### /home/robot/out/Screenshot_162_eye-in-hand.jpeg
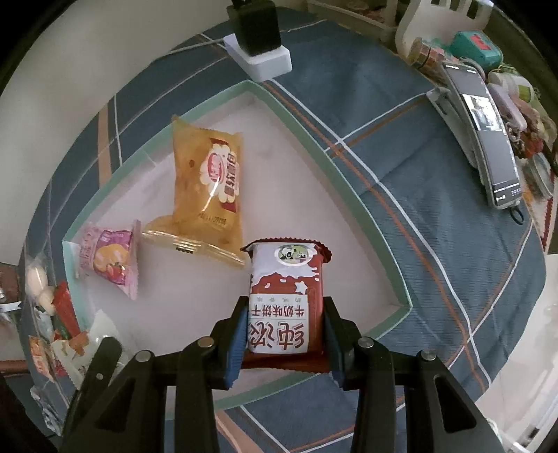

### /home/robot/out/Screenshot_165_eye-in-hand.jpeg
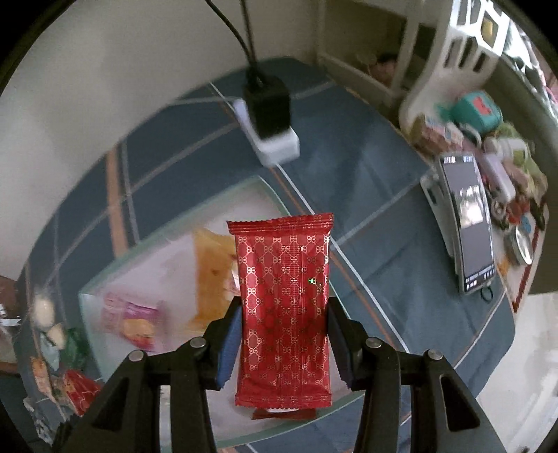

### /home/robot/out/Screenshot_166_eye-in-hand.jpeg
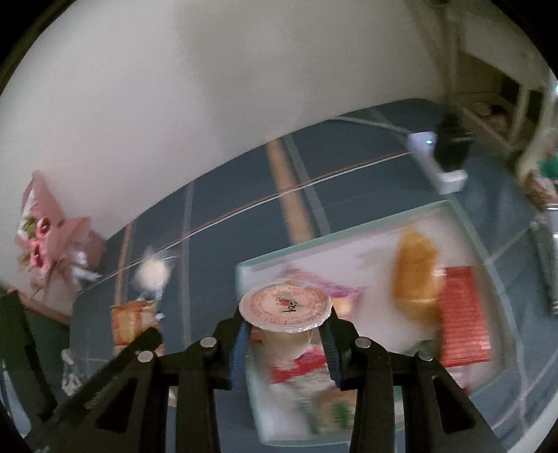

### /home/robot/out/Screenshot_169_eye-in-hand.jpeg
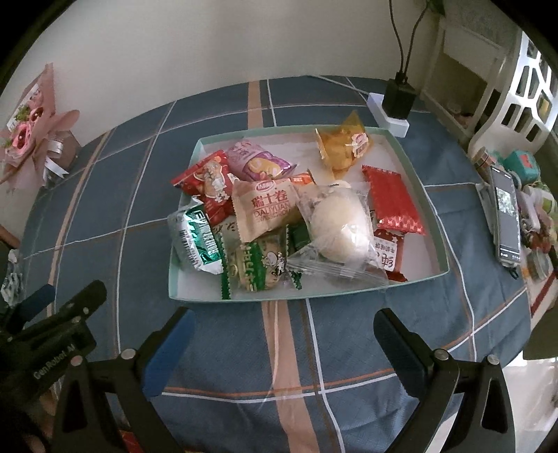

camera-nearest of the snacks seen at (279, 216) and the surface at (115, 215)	The snacks seen at (279, 216).
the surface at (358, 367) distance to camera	6.7in.
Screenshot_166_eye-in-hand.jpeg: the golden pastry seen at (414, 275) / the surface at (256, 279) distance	7.5in.
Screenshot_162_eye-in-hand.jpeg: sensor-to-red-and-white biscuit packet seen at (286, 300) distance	4.0in.
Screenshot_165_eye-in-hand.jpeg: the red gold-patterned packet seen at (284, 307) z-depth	4.1in.
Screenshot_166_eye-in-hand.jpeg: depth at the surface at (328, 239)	9.8in.
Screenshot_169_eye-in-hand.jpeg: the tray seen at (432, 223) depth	8.0in.
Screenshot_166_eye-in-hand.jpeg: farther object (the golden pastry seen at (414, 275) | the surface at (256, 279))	The surface at (256, 279).
